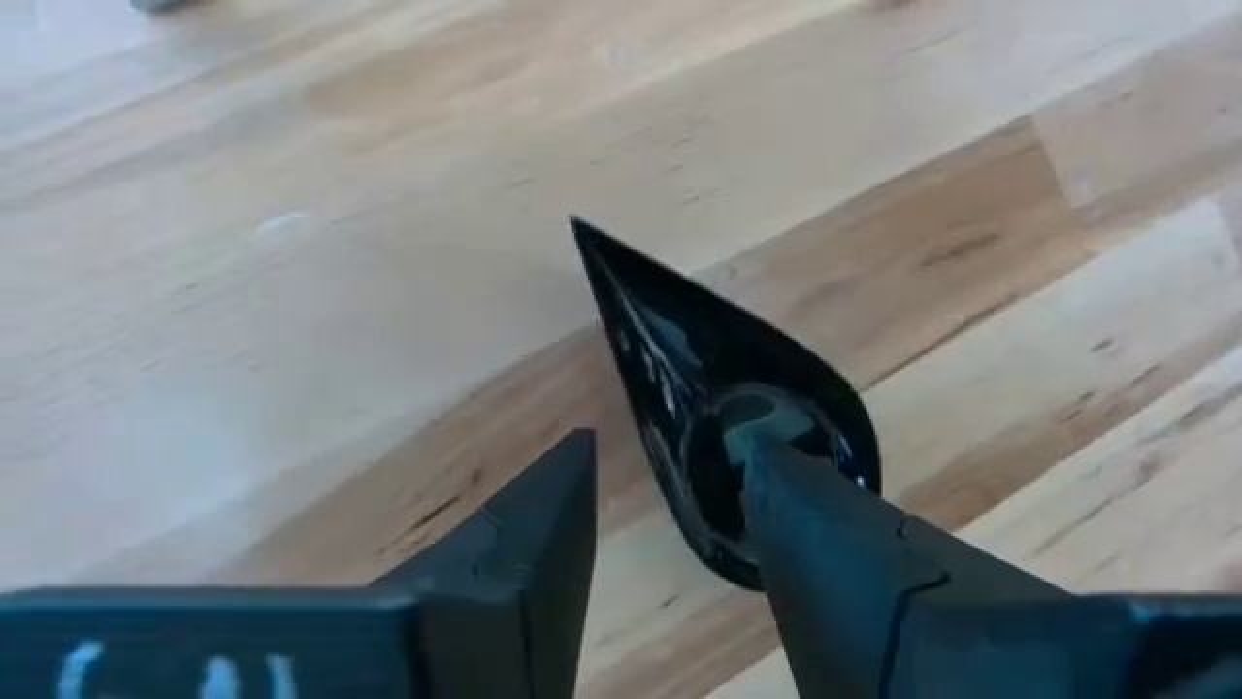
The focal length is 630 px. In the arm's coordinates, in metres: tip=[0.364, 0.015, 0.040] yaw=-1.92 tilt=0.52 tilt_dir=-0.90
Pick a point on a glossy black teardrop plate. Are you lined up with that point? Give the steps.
Glossy black teardrop plate: pixel (722, 377)
Spot straight below the gripper: (676, 464)
Error right in the picture ≈ 0.008 m
Error up in the picture ≈ 0.016 m
Picture right, in the arm's axes = (cos(yaw), sin(yaw)) = (cos(-1.92), sin(-1.92)) = (-0.342, -0.940)
Picture up, in the arm's axes = (-sin(yaw), cos(yaw)) = (0.940, -0.342)
Move = error right × picture right + error up × picture up = 0.008 × (-0.342, -0.940) + 0.016 × (0.940, -0.342) = (0.012, -0.013) m
Target = tip + move = (0.364, 0.015) + (0.012, -0.013) = (0.376, 0.002) m
Length of the move = √(0.012² + (-0.013)²) = 0.018 m
Lined up (within 0.02 m)? 0.018 < 0.02, so yes
